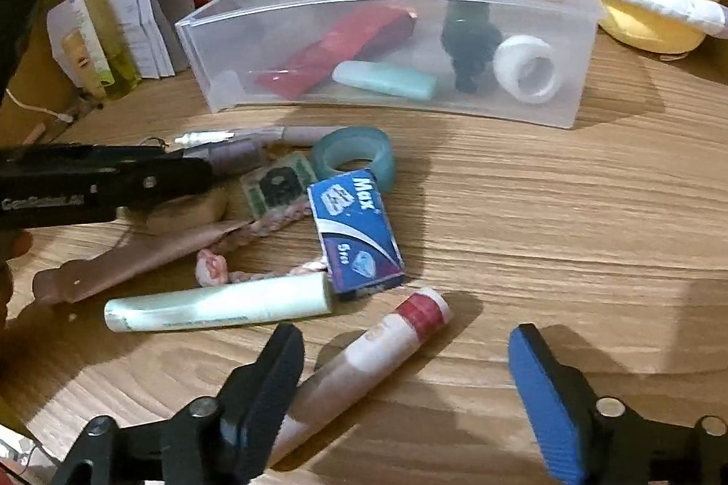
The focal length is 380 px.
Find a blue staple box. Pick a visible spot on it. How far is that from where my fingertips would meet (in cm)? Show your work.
Where the fingertips would meet: at (406, 342), depth ≈ 12.9 cm
Blue staple box: at (358, 228), depth ≈ 14.7 cm
Ahead = object depth - fingertip depth = 14.7 - 12.9 = 1.8 cm
Right of the fingertips ≈ -1.8 cm
Down from the fingertips ≈ -4.0 cm
Straight-line distance = √(ahead² + right² + down²) = √(1.8² + (-1.8)² + (-4.0)²) = 4.7 cm
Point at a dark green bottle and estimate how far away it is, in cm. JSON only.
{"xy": [470, 36], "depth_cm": 17.1}
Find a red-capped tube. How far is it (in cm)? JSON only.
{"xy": [374, 370], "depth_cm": 11.4}
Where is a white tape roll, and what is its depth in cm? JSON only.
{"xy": [528, 67], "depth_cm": 17.5}
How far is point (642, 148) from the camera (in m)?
0.18
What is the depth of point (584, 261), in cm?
14.2
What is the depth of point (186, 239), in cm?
15.0
